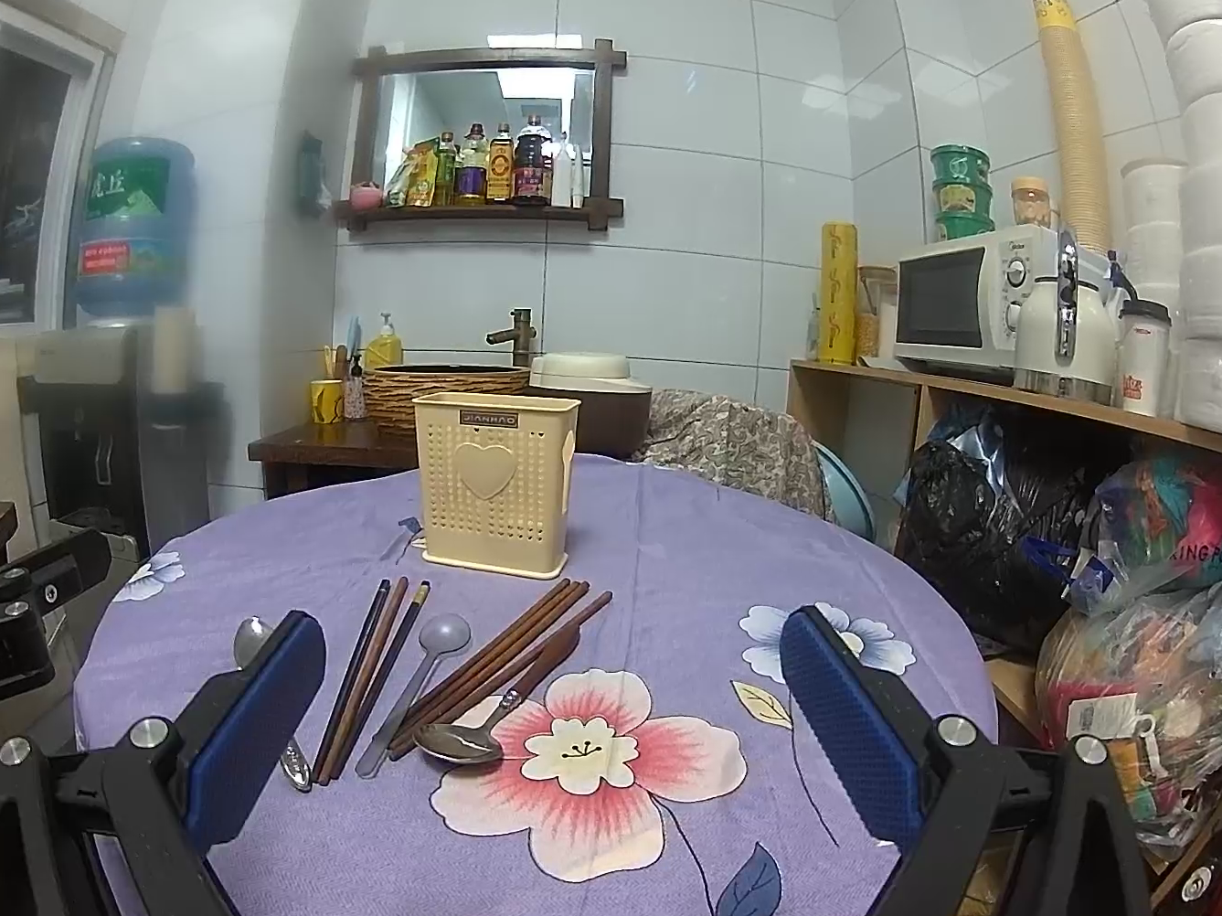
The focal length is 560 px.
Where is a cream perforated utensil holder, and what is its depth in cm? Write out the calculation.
Location: (494, 452)
Opposite edges: (420, 479), (568, 489)
Size in pixels = sqrt((568 - 420)**2 + (489 - 479)**2) = 148 px
Actual size ~ 13.5 cm
Distance from the camera = focal length * actual size / size in pixels = 560 * 13.5 / 148 = 51.1 cm
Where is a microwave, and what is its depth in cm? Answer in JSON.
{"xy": [961, 292], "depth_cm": 81.0}
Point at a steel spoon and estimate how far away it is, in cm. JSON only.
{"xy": [295, 762], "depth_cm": 23.7}
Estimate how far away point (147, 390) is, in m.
0.876
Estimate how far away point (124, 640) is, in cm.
31.1
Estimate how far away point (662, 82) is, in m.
1.317
